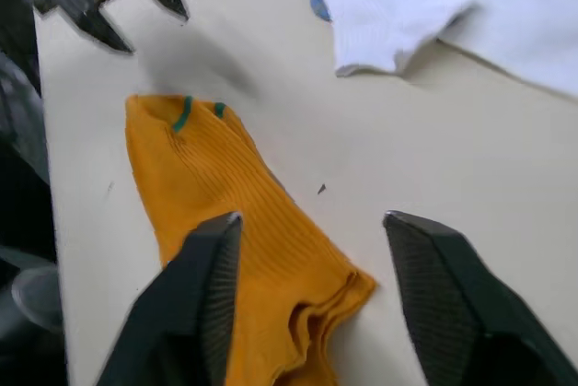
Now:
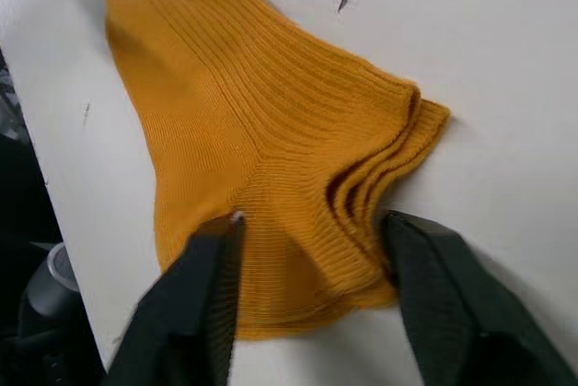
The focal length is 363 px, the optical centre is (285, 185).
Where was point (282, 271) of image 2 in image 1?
[235, 382]
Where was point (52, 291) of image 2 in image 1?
[9, 316]
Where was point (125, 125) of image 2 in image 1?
[139, 214]
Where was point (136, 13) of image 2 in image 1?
[174, 136]
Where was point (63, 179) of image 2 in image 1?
[75, 241]
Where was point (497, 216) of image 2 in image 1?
[376, 380]
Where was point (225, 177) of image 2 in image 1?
hidden
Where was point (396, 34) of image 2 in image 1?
[349, 229]
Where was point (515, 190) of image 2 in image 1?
[391, 366]
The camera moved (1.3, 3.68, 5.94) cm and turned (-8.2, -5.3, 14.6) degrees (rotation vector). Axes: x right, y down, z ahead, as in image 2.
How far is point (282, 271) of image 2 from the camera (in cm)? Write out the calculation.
Same point in image 1: (235, 382)
Lens distortion: small
Corrected for the turn = (235, 382) rotated by (8.2, 5.3, -14.6) degrees = (312, 321)
Disparity in y = 321 - 271 = 50 px
Pixels from centre = 321 - 185 = 136 px
Depth = (focal length * move down - pixels from centre * move ahead) / disparity = (363 * 3.68 - 136 * 5.94) / 50 = (1335.84 - 807.84) / 50 = 528 / 50 = 10.6 cm
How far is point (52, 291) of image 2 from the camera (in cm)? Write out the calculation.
Same point in image 1: (9, 316)
Lens distortion: small
Corrected for the turn = (9, 316) rotated by (8.2, 5.3, -14.6) degrees = (101, 308)
Disparity in x = 101 - 52 = 49 px
Pixels from centre = 101 - 285 = -184 px
Depth = (focal length * move right - pixels from centre * move ahead) / disparity = (363 * 1.3 - (-184) * 5.94) / 49 = (471.9 - (-1092.96)) / 49 = 1564.86 / 49 = 31.9 cm
